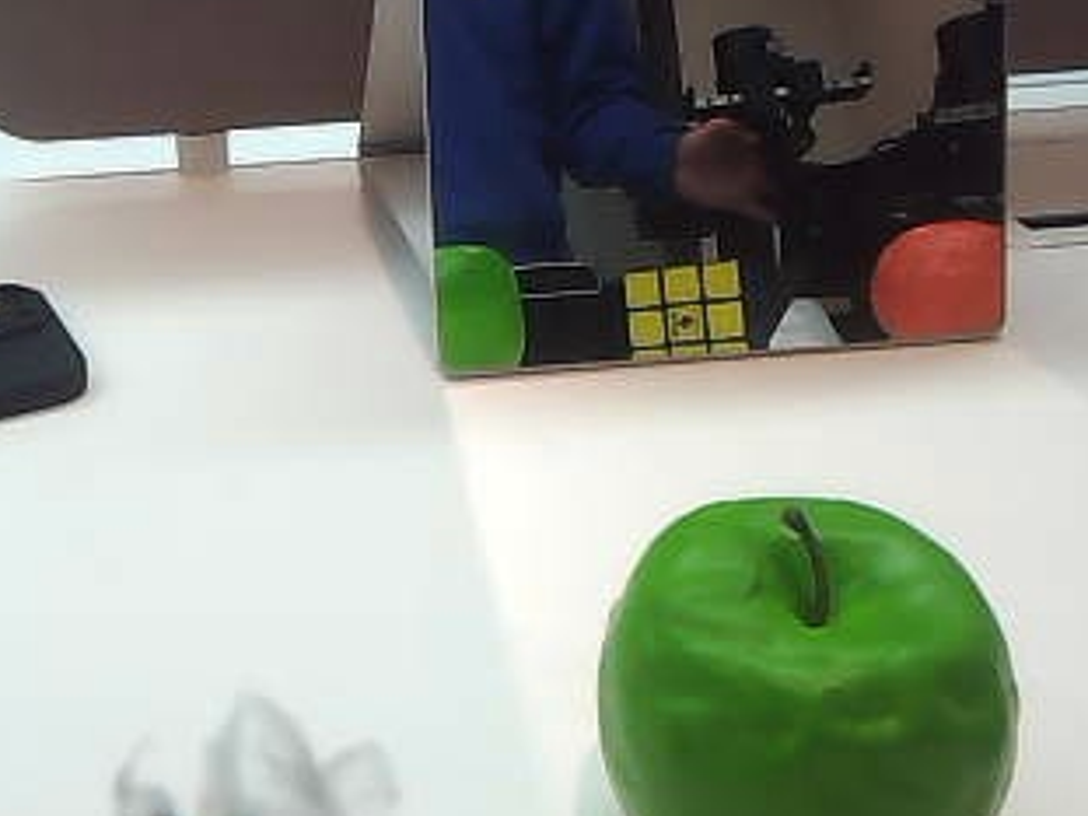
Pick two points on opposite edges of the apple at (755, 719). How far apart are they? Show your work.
Real size ≈ 7.6 cm
Endpoints: (599, 719), (1016, 719)
Size in pixels = 1016 - 599 = 417 px
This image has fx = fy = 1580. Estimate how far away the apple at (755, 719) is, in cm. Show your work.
Distance from the camera = focal length * real size / size in pixels = 1580 * 7.6 / 417 = 28.8 cm
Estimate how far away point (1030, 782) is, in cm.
35.1
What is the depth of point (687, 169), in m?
0.53
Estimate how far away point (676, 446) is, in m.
0.48
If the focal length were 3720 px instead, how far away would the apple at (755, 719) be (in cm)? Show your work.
Distance from the camera = focal length * real size / size in pixels = 3720 * 7.6 / 417 = 67.8 cm
